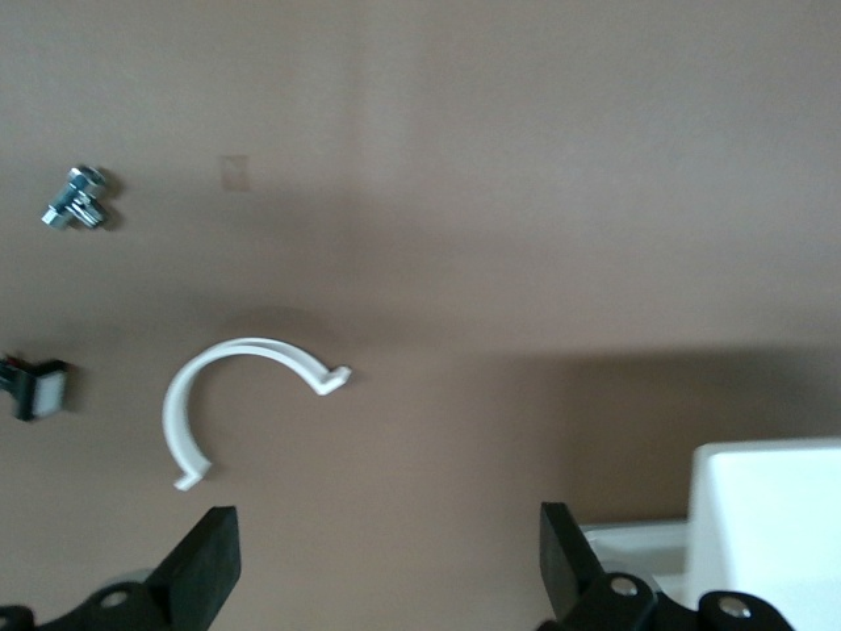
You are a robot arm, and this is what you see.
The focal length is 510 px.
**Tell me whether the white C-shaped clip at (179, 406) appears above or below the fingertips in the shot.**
Above

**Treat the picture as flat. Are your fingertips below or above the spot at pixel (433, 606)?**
Above

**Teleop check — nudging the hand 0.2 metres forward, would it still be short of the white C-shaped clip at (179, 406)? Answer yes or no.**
Yes

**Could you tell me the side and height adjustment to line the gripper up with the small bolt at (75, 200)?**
Left: 0.27 metres / up: 0.14 metres

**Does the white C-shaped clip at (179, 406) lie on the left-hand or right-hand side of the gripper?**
Left

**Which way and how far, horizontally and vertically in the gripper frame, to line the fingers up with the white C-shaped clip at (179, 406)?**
Left: 0.22 metres / down: 0.04 metres

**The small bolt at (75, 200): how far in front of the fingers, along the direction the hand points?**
~0.26 metres

